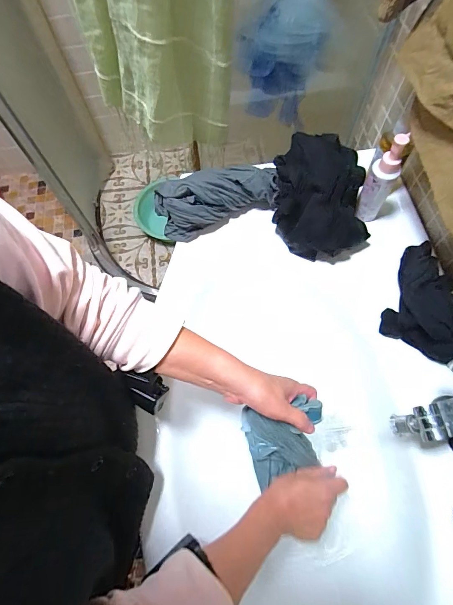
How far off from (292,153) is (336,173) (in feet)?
0.254

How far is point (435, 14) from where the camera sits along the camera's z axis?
14.78 inches

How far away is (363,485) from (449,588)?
153mm

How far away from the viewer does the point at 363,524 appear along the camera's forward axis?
0.529 metres

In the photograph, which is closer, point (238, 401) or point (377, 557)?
point (238, 401)

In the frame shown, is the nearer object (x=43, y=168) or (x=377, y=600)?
(x=377, y=600)

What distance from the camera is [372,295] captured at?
59.2 cm

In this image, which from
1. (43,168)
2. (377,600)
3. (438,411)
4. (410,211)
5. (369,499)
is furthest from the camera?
(43,168)

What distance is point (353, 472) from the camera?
57.6cm

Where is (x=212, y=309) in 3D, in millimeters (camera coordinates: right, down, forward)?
(-25, 12, 606)

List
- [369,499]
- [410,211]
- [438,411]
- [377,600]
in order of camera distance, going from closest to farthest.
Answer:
[438,411], [377,600], [369,499], [410,211]

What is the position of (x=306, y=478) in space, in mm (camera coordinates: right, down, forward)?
(107, 234, 449)

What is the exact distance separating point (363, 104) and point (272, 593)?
901 millimetres

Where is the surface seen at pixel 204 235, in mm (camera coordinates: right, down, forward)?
(-39, -118, 596)

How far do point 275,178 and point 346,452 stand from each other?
488 millimetres

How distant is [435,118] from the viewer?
1.316 feet

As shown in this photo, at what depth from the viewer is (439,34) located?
1.233 feet

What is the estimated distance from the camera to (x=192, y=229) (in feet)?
1.884

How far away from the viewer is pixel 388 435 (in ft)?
1.896

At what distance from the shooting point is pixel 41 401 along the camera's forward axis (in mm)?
240

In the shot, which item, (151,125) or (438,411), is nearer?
(438,411)

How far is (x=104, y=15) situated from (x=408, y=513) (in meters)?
0.828

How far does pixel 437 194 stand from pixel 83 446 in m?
0.486
